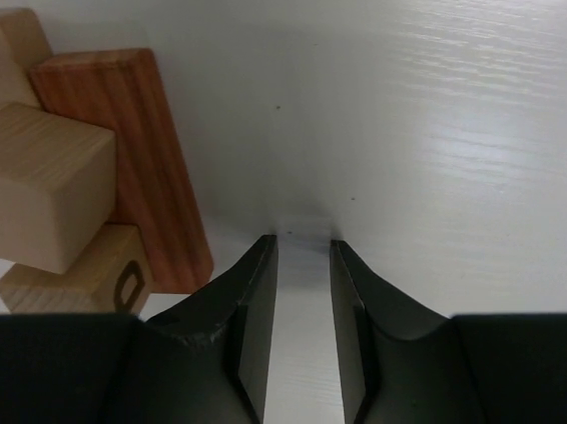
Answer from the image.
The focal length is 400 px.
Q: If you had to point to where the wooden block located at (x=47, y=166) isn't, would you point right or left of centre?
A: right
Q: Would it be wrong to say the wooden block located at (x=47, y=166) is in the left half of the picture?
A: no
